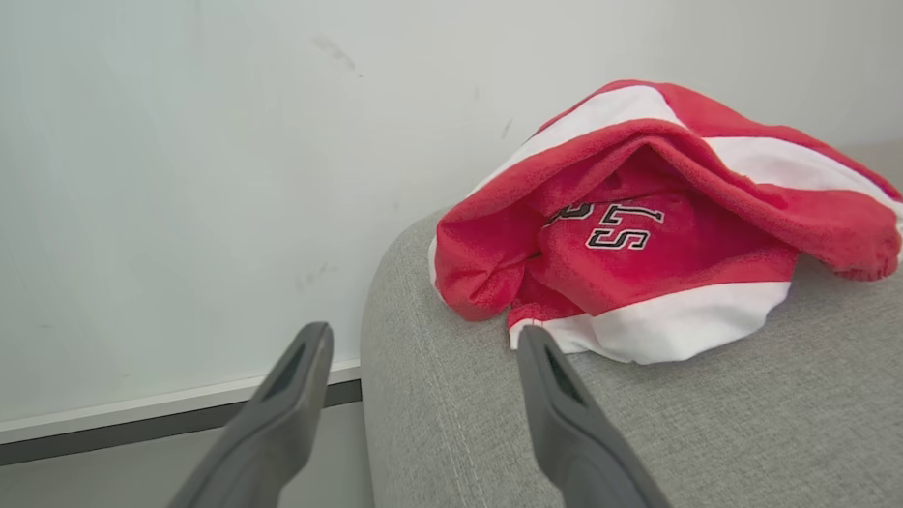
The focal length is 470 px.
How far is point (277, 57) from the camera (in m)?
0.405
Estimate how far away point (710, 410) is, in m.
0.176
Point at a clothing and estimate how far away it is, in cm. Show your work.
Location: (640, 224)
Endpoints: (450, 306), (828, 146)
Apparent size = √((828 - 450)² + (306 - 146)²) = 410 px
True size ≈ 18.2 cm
Depth = focal length · true size / apparent size = 470 · 18.2 / 410 = 20.9 cm
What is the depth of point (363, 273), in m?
0.546
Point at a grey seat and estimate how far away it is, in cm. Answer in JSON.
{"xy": [842, 441], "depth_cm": 15.7}
